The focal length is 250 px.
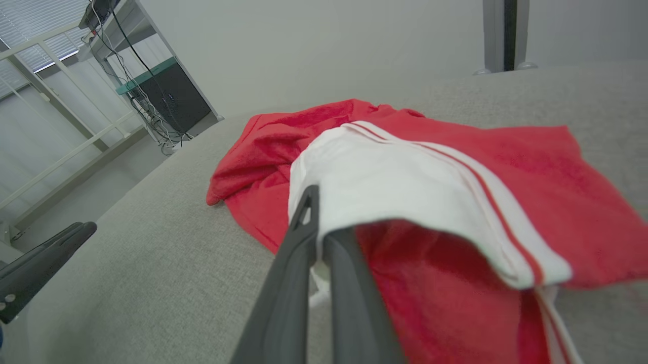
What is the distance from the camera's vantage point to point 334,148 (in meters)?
0.156

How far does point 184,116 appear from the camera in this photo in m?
1.774

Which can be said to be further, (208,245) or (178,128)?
(178,128)

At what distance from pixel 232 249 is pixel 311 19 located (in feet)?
2.016

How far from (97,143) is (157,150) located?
47.4 centimetres

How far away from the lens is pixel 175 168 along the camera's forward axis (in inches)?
16.51

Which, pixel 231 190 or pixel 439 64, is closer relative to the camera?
pixel 231 190

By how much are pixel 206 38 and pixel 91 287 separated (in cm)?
83.1

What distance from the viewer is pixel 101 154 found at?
6.849ft

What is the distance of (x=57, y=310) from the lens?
0.247 meters

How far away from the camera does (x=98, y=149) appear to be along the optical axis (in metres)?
2.118

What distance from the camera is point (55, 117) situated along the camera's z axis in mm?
1895

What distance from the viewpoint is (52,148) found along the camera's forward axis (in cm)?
188.8

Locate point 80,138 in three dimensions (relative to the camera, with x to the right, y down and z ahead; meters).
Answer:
(-2.060, -0.341, 2.025)

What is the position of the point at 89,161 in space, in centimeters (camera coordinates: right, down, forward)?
(-201.5, -15.5, 206.8)

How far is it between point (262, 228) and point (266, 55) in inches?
28.09
